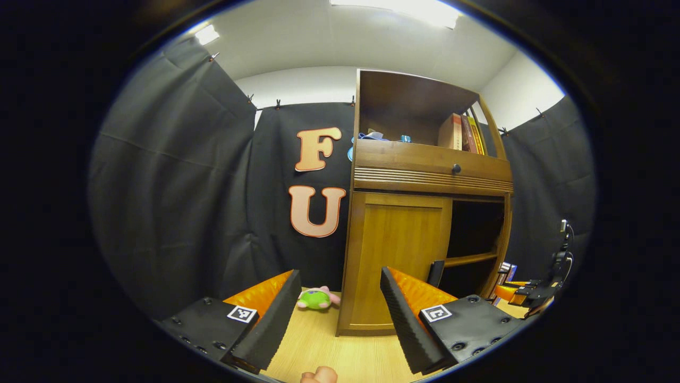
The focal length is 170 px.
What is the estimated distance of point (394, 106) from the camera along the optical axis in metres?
0.795

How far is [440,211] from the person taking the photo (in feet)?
1.305

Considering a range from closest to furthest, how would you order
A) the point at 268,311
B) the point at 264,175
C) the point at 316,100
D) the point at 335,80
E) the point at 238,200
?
the point at 268,311
the point at 238,200
the point at 264,175
the point at 316,100
the point at 335,80

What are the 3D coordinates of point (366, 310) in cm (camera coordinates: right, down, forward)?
(8.0, 38.9, 38.6)

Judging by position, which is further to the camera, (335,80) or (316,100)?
(335,80)

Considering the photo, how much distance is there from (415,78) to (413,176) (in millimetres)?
591

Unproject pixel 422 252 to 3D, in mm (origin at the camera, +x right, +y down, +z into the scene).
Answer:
(220, 179, 392)

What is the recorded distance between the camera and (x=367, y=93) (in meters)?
0.718

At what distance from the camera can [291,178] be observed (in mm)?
969

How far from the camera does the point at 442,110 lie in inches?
28.28

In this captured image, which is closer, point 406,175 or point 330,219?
point 406,175

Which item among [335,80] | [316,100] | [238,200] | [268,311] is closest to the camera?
[268,311]

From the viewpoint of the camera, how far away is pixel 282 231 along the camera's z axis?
3.129ft

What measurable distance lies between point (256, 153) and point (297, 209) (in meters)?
0.484

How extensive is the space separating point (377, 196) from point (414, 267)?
0.246 meters

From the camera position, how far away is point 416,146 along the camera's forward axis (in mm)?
417

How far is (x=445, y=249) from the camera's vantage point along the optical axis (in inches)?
15.23

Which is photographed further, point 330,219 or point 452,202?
point 330,219

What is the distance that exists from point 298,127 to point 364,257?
3.246ft

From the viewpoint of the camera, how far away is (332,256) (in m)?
0.911

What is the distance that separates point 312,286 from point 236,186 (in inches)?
31.86

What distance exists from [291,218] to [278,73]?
2422 millimetres

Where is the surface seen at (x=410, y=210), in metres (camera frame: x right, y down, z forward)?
(0.180, 0.048, 0.403)
